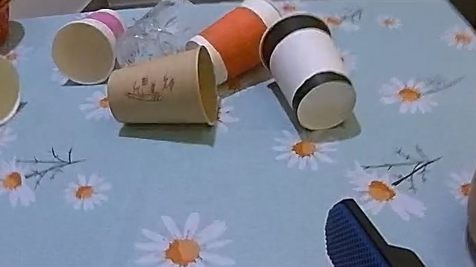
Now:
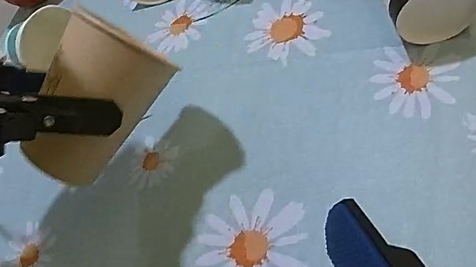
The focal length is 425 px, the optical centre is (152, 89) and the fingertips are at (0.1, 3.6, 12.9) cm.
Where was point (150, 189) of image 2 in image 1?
[84, 211]
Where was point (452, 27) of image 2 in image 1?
[335, 117]
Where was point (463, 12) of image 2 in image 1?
[344, 107]
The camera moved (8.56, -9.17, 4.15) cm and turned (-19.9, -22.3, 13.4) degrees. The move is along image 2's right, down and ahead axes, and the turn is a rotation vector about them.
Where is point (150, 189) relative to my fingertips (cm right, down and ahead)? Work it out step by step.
Match in image 1: (84, 211)
Lens distortion: small
Corrected for the turn = (84, 211) rotated by (19.9, 22.3, -13.4) degrees = (264, 53)
Parallax in y = 53 − 189 = -136 px
Pixels from centre = 53 − 89 = -36 px
Depth = (focal length × move down − pixels from centre × move ahead) ÷ parallax = (425 × (-9.17) − (-36) × 4.15) ÷ (-136) = (-3897.25 − (-149.4)) ÷ (-136) = -3747.85 ÷ (-136) = 27.6 cm
Right of the camera = (x − centre x) × depth ÷ focal length = (150 − 152) × 27.6 ÷ 425 = -0.1 cm
Down from the camera = (y − centre y) × depth ÷ focal length = (189 − 89) × 27.6 ÷ 425 = 6.5 cm
From the fingertips = (right, down, depth) − fingertips = (-0.1, 6.5, 27.6) − (0.1, 3.6, 12.9) = (-0.2, 2.9, 14.7) cm
Between the fingers? no
